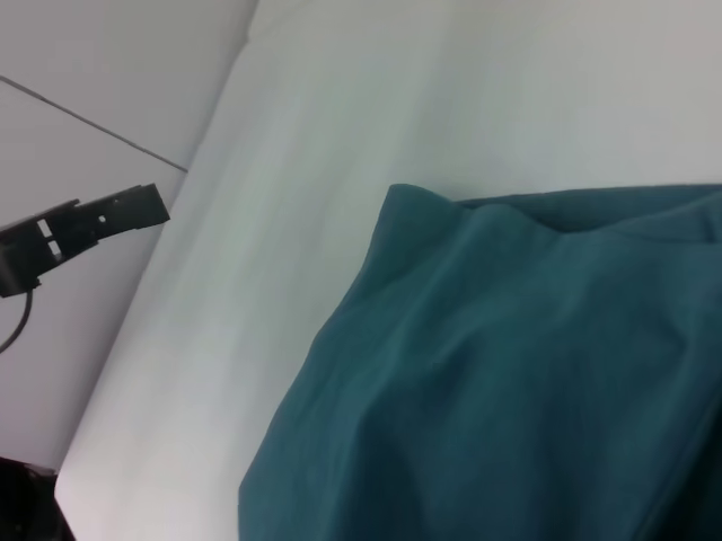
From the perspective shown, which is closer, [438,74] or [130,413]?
[438,74]

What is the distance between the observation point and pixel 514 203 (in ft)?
1.06

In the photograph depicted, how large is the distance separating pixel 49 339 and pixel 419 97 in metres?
0.57

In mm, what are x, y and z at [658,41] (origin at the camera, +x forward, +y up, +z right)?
(295, 100, 124)

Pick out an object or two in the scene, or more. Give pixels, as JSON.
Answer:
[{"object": "shirt", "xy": [508, 372]}]

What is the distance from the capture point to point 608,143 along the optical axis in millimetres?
295

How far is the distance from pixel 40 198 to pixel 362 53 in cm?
45.0

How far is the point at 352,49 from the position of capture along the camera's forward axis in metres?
0.57

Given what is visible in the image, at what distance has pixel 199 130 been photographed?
2.898 feet

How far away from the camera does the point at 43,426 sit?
80.6 cm

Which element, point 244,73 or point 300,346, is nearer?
point 300,346

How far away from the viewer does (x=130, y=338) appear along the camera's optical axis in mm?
778

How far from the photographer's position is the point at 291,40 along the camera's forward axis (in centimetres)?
72.2

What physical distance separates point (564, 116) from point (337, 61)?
12.21 inches

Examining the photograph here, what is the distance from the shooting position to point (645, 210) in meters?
0.26

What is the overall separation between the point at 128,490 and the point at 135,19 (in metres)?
0.56

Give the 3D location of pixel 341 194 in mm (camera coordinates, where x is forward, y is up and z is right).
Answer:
(484, 57, -19)

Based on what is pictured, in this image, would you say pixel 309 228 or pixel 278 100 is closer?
pixel 309 228
